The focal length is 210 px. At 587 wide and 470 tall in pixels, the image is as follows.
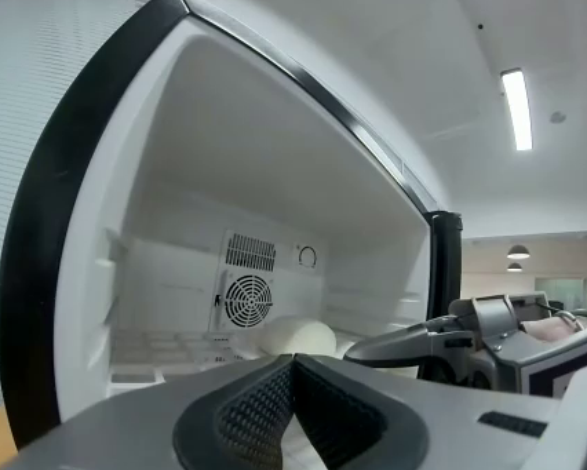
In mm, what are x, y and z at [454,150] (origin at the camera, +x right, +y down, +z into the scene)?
(2286, -1255, 2479)

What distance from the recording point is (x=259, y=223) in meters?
0.33

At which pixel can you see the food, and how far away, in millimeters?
(294,336), 169 millimeters

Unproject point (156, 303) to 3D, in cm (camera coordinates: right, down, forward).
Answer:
(-16.3, 7.9, 21.1)

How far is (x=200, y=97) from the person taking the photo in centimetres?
10.9

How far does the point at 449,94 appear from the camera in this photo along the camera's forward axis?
1.81m

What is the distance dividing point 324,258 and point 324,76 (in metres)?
1.43

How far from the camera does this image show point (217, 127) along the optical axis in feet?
0.45

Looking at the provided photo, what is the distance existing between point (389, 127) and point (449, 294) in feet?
6.50

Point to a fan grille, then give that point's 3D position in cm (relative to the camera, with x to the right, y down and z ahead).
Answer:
(248, 301), at (-6.6, 9.7, 29.1)

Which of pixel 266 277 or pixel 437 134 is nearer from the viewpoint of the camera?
pixel 266 277

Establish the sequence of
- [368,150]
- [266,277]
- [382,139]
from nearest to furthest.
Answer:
[368,150]
[266,277]
[382,139]

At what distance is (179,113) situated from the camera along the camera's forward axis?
0.12m

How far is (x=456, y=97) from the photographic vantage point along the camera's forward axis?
5.911 feet

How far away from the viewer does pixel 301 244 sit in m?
0.38

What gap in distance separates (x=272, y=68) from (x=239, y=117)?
1.55 inches

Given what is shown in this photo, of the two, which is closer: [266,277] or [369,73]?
[266,277]

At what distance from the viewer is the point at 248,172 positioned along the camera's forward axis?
19.6cm

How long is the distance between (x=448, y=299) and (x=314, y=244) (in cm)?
24.9
